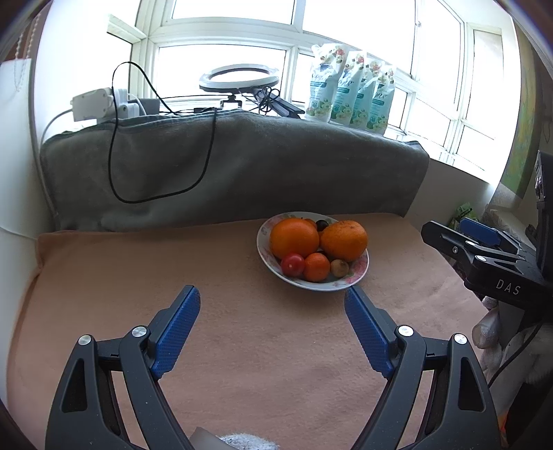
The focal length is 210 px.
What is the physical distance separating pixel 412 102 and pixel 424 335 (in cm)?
152.6

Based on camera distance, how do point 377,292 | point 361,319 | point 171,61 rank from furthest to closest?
point 171,61 > point 377,292 > point 361,319

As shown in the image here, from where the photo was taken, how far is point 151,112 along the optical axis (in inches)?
10.83

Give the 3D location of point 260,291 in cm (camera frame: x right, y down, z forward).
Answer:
(-1.6, 8.2, 27.6)

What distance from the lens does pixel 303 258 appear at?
27.8 centimetres

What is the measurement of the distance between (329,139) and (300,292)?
245 mm

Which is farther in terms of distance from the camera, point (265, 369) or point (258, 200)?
point (258, 200)

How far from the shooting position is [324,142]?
32.1cm

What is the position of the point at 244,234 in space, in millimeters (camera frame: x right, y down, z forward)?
(-48, 8, 355)

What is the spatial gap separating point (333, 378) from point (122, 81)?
3.689ft

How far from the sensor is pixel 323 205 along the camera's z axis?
1.333ft

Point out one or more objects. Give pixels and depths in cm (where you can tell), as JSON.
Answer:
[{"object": "red tomato", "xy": [292, 264], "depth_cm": 26.5}, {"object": "dark grape", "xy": [322, 225]}, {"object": "small mandarin", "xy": [316, 266], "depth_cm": 27.7}, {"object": "grey blanket", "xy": [241, 166], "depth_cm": 29.9}, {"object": "brown kiwi-like fruit", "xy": [339, 267], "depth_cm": 28.2}, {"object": "flowered plate", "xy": [359, 273], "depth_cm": 28.5}]

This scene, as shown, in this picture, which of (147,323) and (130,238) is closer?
(147,323)

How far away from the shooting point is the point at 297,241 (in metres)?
0.287

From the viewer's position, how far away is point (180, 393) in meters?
0.151

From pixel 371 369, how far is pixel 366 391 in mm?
29

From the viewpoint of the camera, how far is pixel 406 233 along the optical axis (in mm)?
429

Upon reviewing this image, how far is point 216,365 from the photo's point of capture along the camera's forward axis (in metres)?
0.186
